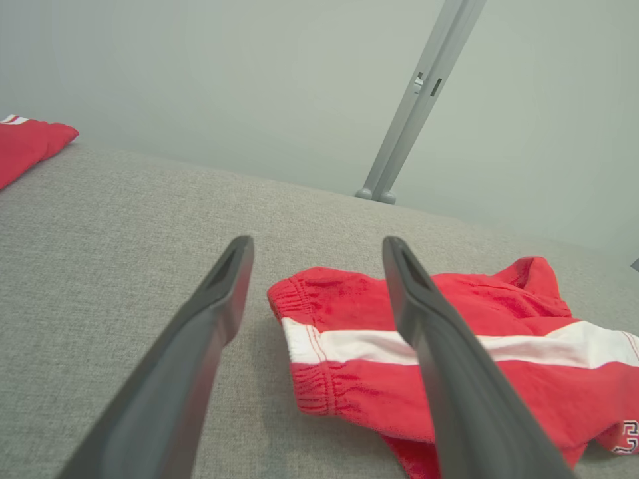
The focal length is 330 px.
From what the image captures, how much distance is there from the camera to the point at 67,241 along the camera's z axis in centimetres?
21.6

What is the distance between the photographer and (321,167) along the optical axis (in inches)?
27.49

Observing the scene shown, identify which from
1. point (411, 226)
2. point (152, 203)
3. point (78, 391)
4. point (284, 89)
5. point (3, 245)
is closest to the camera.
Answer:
point (78, 391)

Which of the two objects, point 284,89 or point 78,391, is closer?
point 78,391

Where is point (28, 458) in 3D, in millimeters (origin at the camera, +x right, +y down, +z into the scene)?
(-122, 93, 128)

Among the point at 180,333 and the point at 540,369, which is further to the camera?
the point at 540,369

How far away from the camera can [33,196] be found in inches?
9.48

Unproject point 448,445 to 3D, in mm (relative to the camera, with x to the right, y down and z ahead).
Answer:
(25, 39, 63)

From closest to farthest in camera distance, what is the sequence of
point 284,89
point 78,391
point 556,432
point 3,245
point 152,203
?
1. point 78,391
2. point 556,432
3. point 3,245
4. point 152,203
5. point 284,89

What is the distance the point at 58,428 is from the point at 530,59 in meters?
0.840

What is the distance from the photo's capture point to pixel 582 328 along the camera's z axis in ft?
0.806

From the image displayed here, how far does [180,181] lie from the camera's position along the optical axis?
1.060 feet

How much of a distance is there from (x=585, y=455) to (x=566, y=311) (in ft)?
0.327

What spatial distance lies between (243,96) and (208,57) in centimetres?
8.6

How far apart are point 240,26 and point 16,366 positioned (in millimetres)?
553

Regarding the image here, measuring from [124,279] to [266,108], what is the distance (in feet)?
1.587

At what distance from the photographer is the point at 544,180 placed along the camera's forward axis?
31.92 inches

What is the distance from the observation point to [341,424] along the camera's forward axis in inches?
7.11

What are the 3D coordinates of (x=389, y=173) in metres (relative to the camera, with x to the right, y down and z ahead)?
(0.159, -0.149, 0.737)

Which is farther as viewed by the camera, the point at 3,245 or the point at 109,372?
the point at 3,245

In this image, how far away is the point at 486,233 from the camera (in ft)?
1.511

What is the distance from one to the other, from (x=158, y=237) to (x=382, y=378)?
0.618 feet

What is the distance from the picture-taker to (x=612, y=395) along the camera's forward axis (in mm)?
201
